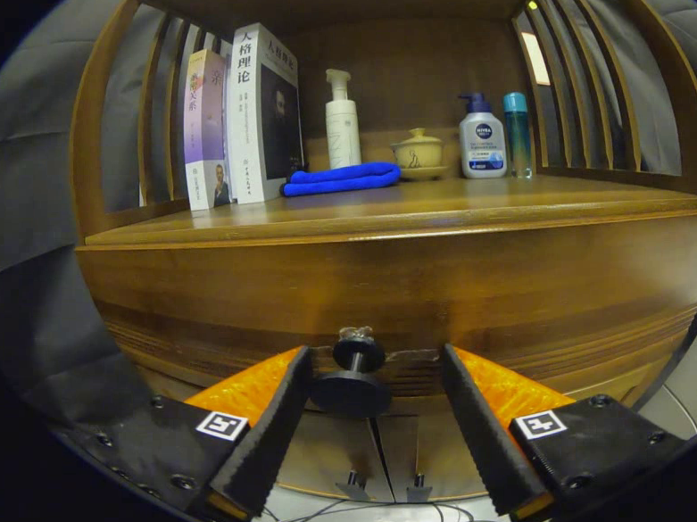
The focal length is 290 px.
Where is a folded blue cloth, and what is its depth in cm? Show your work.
Position in the image: (340, 178)
Endpoints: (284, 184), (400, 172)
Apparent size = √((400 − 284)² + (184 − 172)²) = 117 px
Real size ≈ 13.6 cm
Distance from the camera = focal length × real size / apparent size = 290 × 13.6 / 117 = 33.7 cm
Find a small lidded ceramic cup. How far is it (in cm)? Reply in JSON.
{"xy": [418, 151], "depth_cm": 37.3}
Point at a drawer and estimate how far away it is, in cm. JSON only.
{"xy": [518, 296], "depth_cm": 13.2}
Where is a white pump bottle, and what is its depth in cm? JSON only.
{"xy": [343, 122], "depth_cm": 36.5}
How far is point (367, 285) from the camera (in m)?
0.137
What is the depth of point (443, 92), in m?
0.436
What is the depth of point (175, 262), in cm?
14.6
